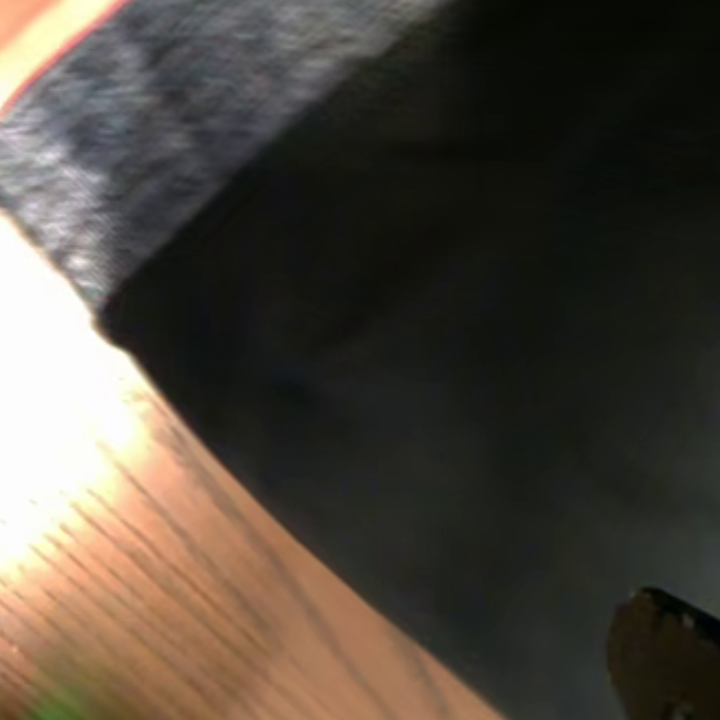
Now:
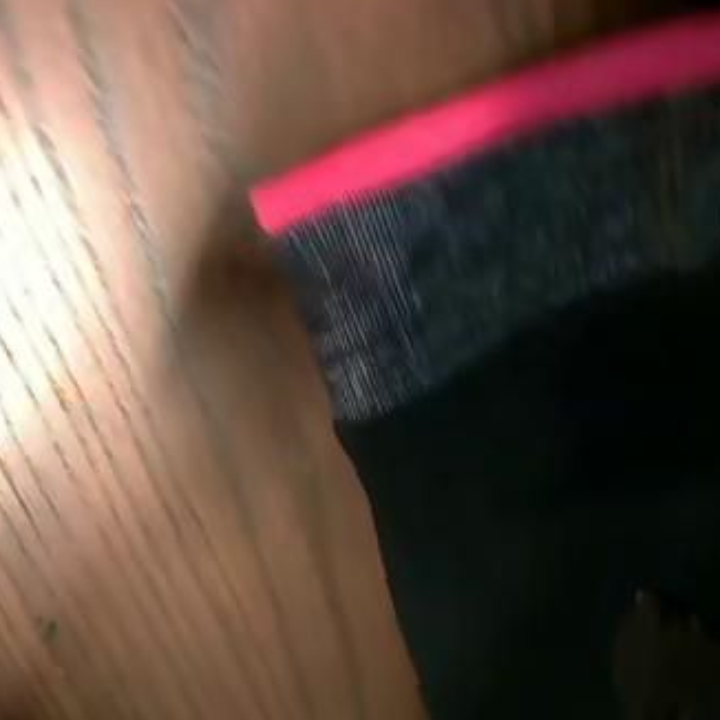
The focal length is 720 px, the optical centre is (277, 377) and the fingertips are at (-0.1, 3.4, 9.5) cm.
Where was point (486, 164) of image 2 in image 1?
[113, 29]
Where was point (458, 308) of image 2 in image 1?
[147, 173]
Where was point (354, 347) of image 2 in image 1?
[66, 245]
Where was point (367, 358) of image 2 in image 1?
[80, 252]
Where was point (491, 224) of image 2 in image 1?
[147, 81]
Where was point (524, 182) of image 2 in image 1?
[161, 30]
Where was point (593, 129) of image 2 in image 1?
out of view
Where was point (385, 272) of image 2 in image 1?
[56, 168]
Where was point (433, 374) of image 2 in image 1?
[149, 243]
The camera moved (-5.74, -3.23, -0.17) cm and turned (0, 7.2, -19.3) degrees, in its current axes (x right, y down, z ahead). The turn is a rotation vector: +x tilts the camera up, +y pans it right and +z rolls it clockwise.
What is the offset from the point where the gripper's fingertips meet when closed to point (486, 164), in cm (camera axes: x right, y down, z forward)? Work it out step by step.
Same point in image 1: (113, 29)
Lens distortion: small
Corrected for the turn = (113, 29) rotated by (0, -7.2, 19.3) degrees = (146, -31)
Disparity in x = 146 - 486 = -340 px
Pixels from centre = 146 - 277 = -131 px
Depth = (focal length * move right - pixels from centre * move ahead) / disparity = (720 * (-5.74) - (-131) * (-0.17)) / (-340) = (-4132.8 - 22.27) / (-340) = -4155.07 / (-340) = 12.2 cm
Right of the camera = (x - centre x) * depth / focal length = (486 - 277) * 12.2 / 720 = 3.5 cm
Down from the camera = (y - centre y) * depth / focal length = (164 - 377) * 12.2 / 720 = -3.6 cm
Offset = (right, down, depth) - fingertips = (3.5, -3.6, 12.2) - (-0.1, 3.4, 9.5) = (3.6, -7.0, 2.7) cm
Between the fingers? no
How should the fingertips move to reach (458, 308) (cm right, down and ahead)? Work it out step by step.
Same point in image 1: (147, 173)
Lens distortion: small
Corrected for the turn = (147, 173) rotated by (0, -7.2, 19.3) degrees = (130, 120)
Disparity in x = 130 - 458 = -328 px
Pixels from centre = 130 - 277 = -147 px
Depth = (focal length * move right - pixels from centre * move ahead) / disparity = (720 * (-5.74) - (-147) * (-0.17)) / (-328) = (-4132.8 - 24.99) / (-328) = -4157.79 / (-328) = 12.7 cm
Right of the camera = (x - centre x) * depth / focal length = (458 - 277) * 12.7 / 720 = 3.2 cm
Down from the camera = (y - centre y) * depth / focal length = (308 - 377) * 12.7 / 720 = -1.2 cm
Offset = (right, down, depth) - fingertips = (3.2, -1.2, 12.7) - (-0.1, 3.4, 9.5) = (3.3, -4.6, 3.2) cm
Between the fingers? no
